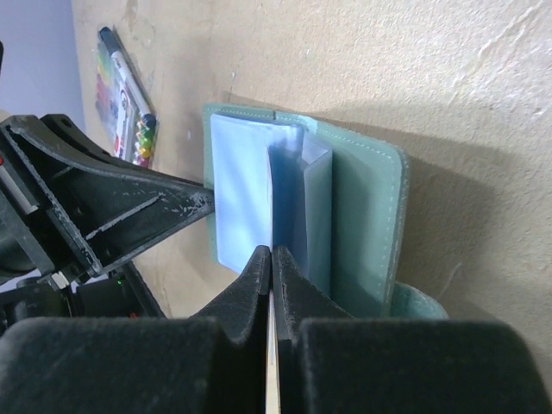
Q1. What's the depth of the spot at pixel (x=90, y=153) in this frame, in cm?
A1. 22.5 cm.

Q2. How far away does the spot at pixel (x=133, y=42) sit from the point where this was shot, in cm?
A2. 34.1 cm.

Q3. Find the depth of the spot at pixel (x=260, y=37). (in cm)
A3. 18.4 cm.

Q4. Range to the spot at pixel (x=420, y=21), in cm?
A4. 11.7 cm.

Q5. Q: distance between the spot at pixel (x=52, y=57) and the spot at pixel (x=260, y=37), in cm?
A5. 54.4 cm.

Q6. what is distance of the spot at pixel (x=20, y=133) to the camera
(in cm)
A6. 19.6 cm.

